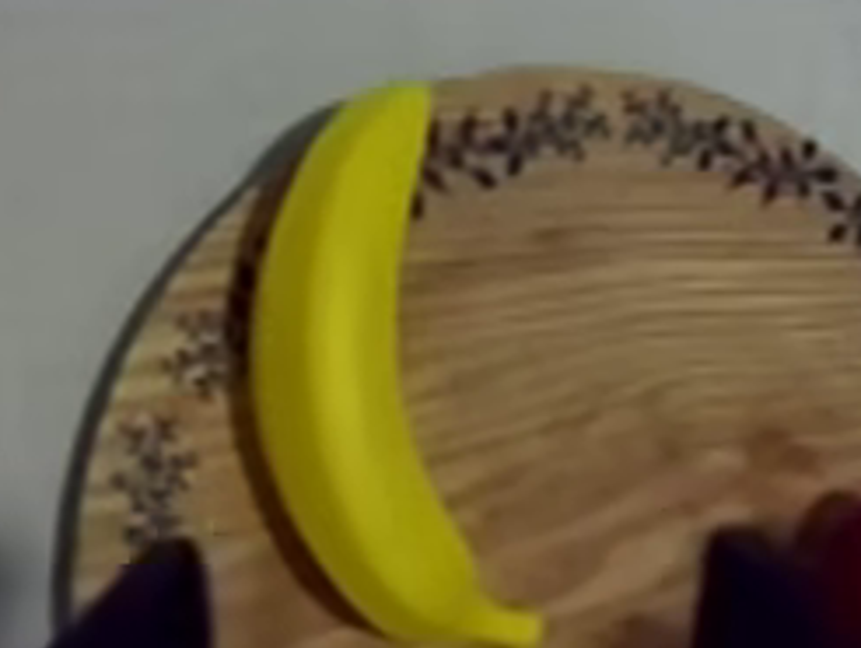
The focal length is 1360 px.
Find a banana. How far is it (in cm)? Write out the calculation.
Position in the image: (327, 397)
Edges: (317, 136), (423, 640)
Size in pixels = √((423 − 317)² + (640 − 136)²) = 515 px
Physical size ≈ 13.6 cm
Depth = focal length × physical size ÷ size in pixels = 1360 × 13.6 ÷ 515 = 35.9 cm
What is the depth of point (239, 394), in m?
0.357
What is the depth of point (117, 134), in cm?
37.5
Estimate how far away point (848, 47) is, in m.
0.481
